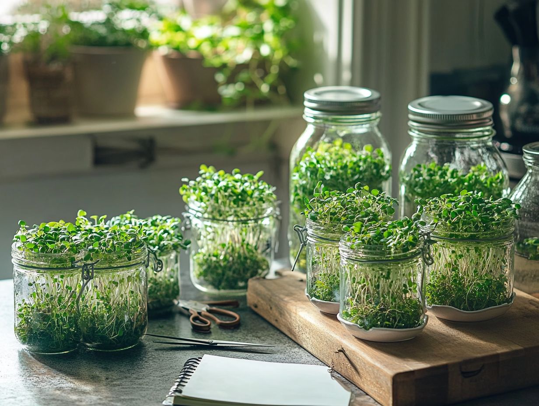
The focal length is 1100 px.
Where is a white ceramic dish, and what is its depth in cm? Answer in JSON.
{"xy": [383, 331], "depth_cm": 104.0}
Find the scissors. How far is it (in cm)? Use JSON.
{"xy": [204, 342], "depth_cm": 112.5}
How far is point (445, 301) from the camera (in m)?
1.098
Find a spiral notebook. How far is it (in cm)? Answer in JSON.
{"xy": [253, 383], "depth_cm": 103.5}
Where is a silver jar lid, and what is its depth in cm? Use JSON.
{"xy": [450, 112], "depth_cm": 120.3}
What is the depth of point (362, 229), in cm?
105.6
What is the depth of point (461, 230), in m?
1.087
